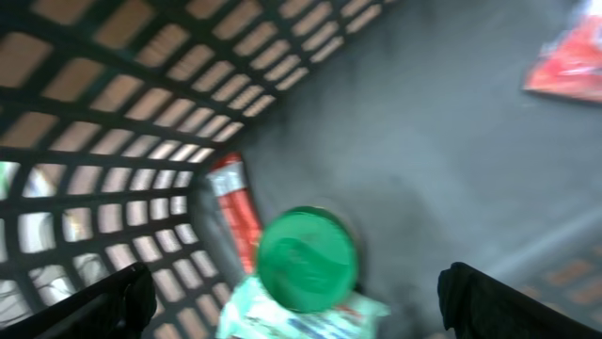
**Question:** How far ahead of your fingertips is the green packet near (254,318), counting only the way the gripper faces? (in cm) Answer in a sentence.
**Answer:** In the pointing direction, the distance still to close between the jaws and the green packet near (254,318) is 9.2cm.

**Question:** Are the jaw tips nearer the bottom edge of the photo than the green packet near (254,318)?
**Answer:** No.

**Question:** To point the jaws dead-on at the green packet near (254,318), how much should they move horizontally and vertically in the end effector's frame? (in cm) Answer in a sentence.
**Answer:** In the gripper's frame, pointing the fingers straight at the green packet near (254,318) calls for a shift of 3.7cm to the left and 13.7cm down.

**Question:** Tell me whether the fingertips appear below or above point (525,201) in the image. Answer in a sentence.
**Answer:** The fingertips appear below point (525,201) in the image.

